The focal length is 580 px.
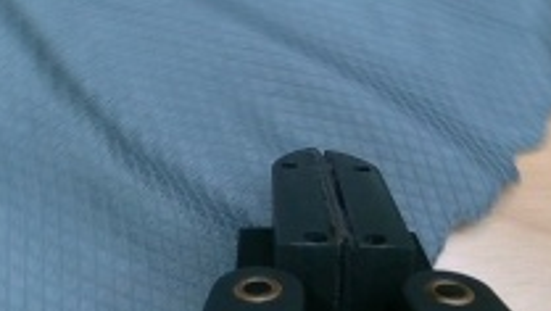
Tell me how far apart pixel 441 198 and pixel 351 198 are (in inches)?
1.12

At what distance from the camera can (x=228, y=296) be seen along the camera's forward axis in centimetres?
6.9

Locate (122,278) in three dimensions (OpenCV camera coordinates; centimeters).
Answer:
(-2.4, 2.0, 9.0)

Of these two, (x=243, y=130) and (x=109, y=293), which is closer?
(x=109, y=293)

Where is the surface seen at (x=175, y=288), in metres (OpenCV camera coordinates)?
(-0.016, 0.021, 0.089)

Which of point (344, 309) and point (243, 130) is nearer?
point (344, 309)

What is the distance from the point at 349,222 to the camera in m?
0.083

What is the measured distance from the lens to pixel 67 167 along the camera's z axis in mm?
99

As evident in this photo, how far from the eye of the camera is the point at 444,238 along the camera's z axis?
0.106 metres

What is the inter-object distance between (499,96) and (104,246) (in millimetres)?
94

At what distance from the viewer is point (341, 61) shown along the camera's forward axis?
0.132m

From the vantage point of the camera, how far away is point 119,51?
0.127m

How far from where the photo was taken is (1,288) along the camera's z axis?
0.101 metres

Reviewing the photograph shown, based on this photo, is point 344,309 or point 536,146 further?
point 536,146

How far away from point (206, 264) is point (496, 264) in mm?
61

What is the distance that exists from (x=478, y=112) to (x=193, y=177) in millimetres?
69

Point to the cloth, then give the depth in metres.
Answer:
[43, 104], 0.112 metres

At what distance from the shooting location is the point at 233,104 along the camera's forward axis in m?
0.124
